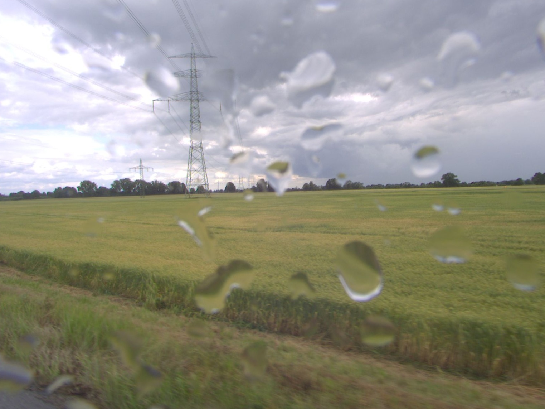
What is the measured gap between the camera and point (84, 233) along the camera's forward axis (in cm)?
2165

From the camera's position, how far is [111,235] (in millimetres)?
19812

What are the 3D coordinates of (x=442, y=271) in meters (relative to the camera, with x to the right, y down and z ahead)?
(4.72, 1.77, 9.57)

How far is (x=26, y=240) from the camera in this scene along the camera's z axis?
59.6 ft

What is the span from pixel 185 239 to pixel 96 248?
14.5 feet

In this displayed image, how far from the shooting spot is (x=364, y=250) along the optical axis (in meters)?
13.1

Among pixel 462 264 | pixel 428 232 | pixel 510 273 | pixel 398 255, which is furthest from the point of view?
pixel 428 232

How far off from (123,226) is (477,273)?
78.9 ft

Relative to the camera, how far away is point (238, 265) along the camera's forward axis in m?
11.0

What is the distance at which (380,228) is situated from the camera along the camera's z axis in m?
21.7

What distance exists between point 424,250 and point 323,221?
620 inches

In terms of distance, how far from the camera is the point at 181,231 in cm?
2330

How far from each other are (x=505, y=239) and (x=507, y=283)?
856 centimetres

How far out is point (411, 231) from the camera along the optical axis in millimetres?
19214

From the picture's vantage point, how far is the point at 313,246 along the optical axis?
14322 millimetres

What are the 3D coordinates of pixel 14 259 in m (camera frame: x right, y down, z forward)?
(-10.28, 2.11, 14.35)

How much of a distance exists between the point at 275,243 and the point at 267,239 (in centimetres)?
162

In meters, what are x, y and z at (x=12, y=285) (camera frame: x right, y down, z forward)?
(-5.46, 1.64, 7.56)

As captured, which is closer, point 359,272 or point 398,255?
point 359,272

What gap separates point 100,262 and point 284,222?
59.2 feet

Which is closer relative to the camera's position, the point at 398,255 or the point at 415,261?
the point at 415,261

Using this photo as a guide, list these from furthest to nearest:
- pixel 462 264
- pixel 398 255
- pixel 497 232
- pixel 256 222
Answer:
pixel 256 222, pixel 497 232, pixel 398 255, pixel 462 264

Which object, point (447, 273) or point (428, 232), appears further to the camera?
point (428, 232)
